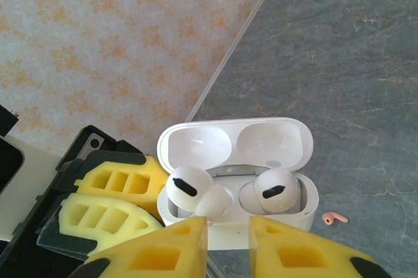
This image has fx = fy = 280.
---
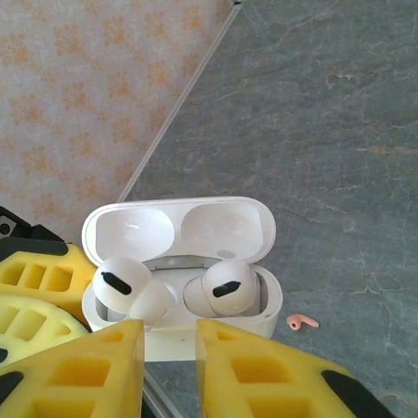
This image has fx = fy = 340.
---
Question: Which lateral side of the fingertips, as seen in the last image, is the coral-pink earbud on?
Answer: right

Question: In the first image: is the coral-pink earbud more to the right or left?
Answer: right

